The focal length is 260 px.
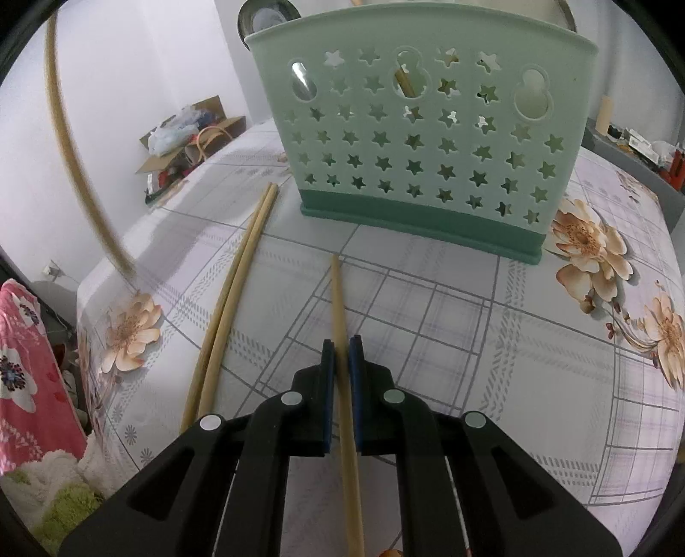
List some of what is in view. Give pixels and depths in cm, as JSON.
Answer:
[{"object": "green star-holed basket", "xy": [419, 141], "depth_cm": 12.1}]

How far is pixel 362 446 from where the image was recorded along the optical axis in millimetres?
62

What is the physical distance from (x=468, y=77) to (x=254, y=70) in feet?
4.181

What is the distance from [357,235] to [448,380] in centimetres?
11.2

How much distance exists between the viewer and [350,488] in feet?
0.295

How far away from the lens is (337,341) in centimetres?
13.3

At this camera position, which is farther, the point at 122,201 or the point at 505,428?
the point at 122,201

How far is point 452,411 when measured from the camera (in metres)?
0.104

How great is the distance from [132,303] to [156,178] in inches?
44.17

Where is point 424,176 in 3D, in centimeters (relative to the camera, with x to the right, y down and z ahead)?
(4.9, -6.1, 13.8)

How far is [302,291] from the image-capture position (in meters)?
0.161

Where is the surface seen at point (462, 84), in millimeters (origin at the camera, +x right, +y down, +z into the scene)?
(56, -90, 84)

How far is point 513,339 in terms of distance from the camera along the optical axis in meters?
0.117

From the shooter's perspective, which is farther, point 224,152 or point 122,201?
point 122,201

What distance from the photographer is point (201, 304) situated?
0.559 ft

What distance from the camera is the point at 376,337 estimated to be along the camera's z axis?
0.135 m

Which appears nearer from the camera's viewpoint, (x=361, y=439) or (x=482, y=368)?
(x=361, y=439)

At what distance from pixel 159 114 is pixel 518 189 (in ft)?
5.586
